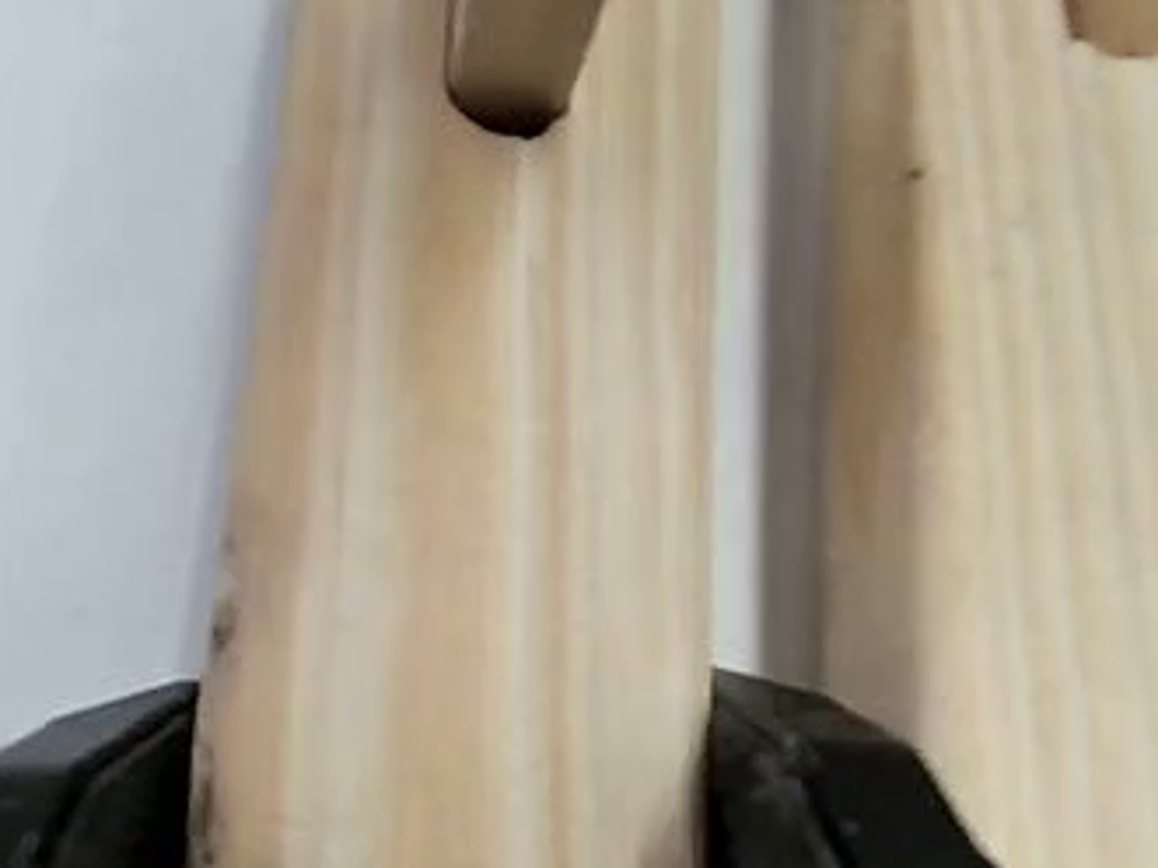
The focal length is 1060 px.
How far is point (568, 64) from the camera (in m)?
0.088
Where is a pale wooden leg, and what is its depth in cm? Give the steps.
Location: (477, 435)
Edges: (229, 500), (708, 502)
Apparent span = √((708 - 229)² + (502 - 500)²) = 479 px
Actual span ≈ 4.1 cm
Distance = focal length · actual span / apparent span = 1060 · 4.1 / 479 = 9.1 cm
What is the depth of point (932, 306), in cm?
10.3
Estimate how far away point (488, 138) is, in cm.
9.4
